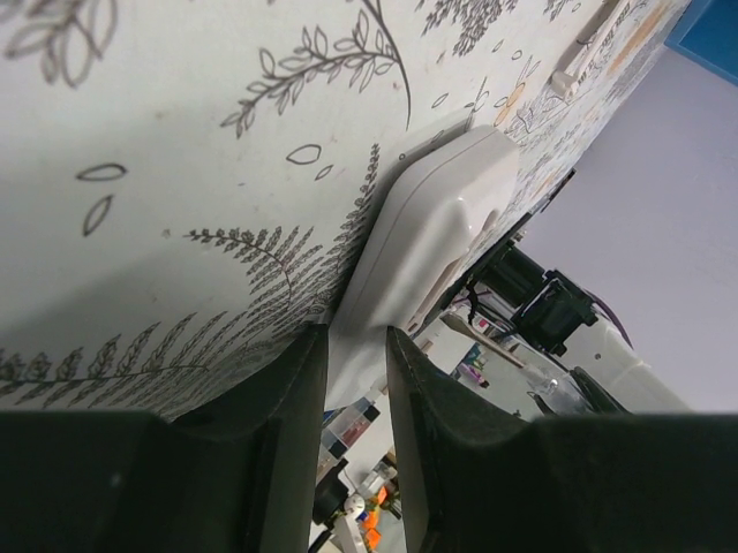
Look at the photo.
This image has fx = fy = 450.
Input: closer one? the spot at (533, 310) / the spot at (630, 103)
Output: The spot at (533, 310).
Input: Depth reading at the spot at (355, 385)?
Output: 186 mm.
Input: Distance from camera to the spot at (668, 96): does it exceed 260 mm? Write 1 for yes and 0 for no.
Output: 1
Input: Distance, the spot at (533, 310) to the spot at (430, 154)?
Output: 456 mm.
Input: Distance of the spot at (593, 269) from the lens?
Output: 789 mm.
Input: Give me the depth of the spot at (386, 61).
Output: 72 mm.
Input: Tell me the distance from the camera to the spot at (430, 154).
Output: 112 mm.
